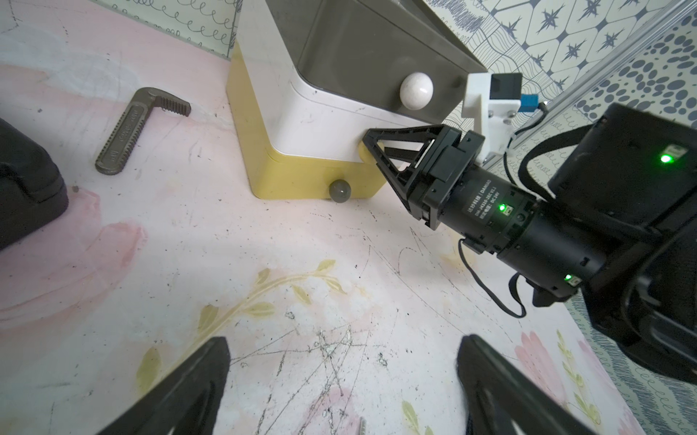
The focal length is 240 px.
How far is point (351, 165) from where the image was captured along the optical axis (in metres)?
0.298

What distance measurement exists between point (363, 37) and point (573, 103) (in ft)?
2.631

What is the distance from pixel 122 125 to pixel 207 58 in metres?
0.198

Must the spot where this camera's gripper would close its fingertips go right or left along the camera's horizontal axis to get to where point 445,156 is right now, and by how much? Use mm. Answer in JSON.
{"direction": "right", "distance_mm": 79}

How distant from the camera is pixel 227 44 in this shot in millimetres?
420

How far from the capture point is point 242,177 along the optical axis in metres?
0.295

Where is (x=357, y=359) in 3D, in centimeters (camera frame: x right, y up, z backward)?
(1.4, -14.1, -24.9)

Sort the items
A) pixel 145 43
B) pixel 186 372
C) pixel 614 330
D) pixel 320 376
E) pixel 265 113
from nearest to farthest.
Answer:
pixel 186 372, pixel 614 330, pixel 320 376, pixel 265 113, pixel 145 43

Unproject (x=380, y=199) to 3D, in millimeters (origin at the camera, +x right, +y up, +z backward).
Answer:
(63, 20, -417)

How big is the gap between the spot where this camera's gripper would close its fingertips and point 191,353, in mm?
155

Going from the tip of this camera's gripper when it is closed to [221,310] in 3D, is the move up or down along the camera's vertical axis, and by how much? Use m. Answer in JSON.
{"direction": "down", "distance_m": 0.029}

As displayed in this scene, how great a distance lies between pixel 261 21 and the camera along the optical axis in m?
0.246

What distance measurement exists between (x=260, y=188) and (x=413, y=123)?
18.6 cm

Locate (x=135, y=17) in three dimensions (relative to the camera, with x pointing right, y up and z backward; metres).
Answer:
(-0.312, 0.273, -0.366)

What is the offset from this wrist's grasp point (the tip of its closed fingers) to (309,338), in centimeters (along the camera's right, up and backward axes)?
(-3.3, -6.4, -14.0)

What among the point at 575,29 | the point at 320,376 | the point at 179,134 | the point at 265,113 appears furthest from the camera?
the point at 575,29

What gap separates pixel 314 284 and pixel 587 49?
0.807 meters

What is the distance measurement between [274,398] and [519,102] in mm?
311

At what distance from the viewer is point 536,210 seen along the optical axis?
18.3 cm

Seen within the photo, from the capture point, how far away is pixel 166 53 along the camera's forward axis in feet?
1.110

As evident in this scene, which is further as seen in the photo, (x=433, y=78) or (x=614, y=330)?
(x=433, y=78)

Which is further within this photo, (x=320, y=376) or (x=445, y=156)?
(x=320, y=376)

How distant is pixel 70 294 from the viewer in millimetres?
169

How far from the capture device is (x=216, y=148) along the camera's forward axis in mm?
297

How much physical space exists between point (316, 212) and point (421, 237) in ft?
0.647

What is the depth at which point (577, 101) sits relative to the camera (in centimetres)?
66.2

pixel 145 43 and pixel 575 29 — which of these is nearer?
pixel 145 43
